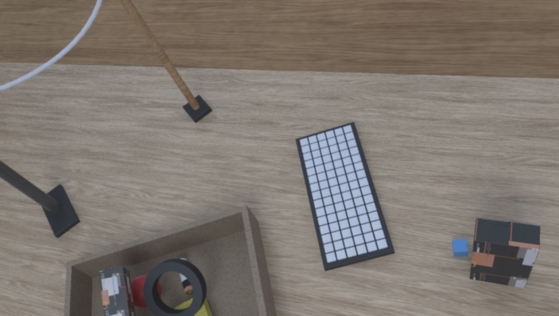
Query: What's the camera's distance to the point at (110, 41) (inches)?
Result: 107.7 in
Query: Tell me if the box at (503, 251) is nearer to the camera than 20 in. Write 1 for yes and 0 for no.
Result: 0
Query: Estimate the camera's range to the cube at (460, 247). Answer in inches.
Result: 34.0 in
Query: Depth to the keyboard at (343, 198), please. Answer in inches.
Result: 38.8 in
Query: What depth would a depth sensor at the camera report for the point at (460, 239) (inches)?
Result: 34.4 in
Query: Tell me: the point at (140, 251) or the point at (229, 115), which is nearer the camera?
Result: the point at (140, 251)
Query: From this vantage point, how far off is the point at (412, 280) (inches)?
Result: 34.7 in
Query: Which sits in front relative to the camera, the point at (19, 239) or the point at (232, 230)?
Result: the point at (232, 230)
